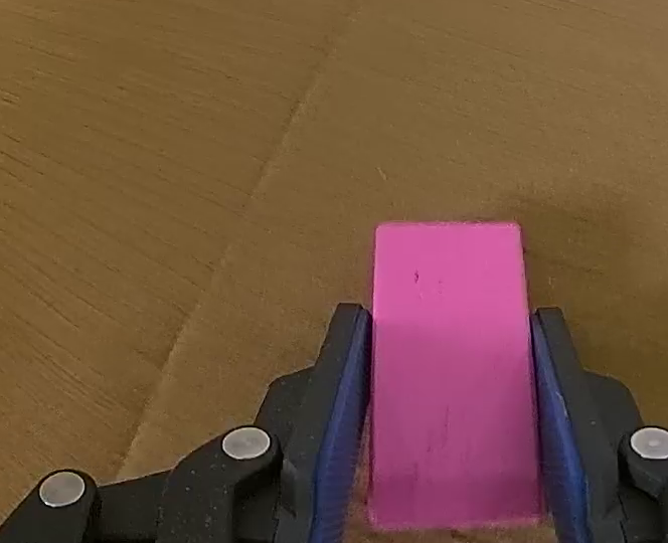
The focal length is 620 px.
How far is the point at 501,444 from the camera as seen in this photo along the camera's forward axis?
0.10 metres

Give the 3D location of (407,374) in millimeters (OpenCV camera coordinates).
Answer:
(12, 18, 107)

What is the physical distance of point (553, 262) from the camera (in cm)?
15.1

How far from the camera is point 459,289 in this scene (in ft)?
0.37

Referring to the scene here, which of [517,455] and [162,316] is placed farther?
[162,316]

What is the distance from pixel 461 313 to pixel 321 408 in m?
0.03

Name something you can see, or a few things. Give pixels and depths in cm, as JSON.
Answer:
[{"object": "pink block", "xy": [452, 374], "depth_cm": 10.5}]

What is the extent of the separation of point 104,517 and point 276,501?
24 mm

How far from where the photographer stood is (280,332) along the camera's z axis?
15.3cm

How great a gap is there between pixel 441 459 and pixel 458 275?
3.5 cm

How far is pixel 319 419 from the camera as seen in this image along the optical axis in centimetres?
8.9

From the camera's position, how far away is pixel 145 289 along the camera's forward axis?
0.16 m

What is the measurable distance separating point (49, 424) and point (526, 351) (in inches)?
4.72

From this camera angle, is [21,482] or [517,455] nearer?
[517,455]

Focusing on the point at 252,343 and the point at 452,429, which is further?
the point at 252,343

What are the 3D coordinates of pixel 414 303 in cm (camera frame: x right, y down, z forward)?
(1.5, 0.6, 11.3)

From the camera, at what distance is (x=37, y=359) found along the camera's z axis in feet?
0.52

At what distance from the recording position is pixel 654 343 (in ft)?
0.45
